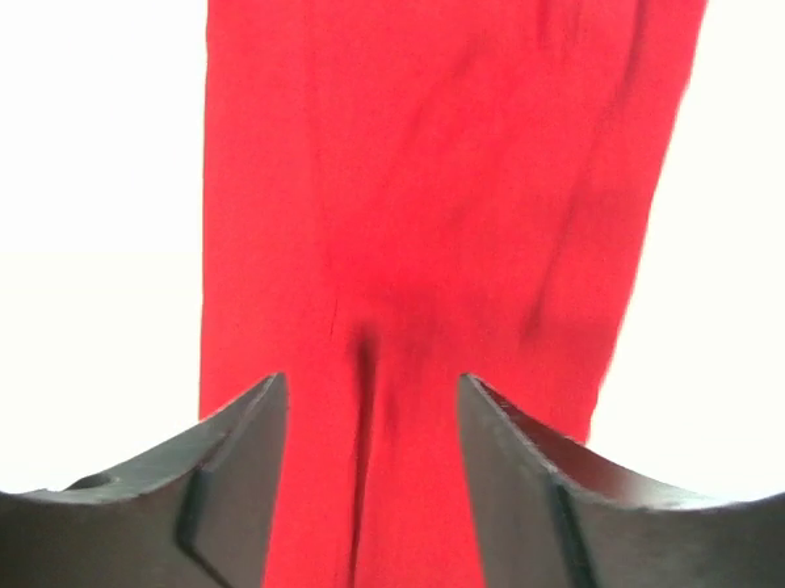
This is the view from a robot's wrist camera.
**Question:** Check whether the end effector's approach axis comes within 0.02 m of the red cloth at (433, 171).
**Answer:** no

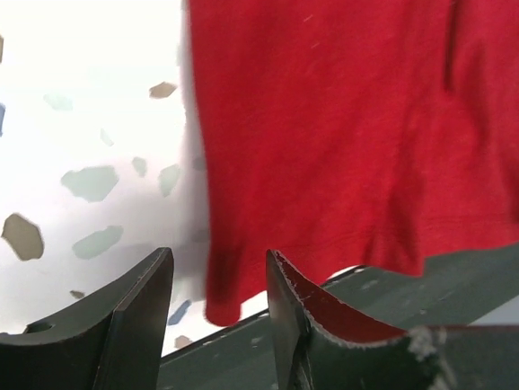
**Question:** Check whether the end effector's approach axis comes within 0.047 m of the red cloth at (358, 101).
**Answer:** no

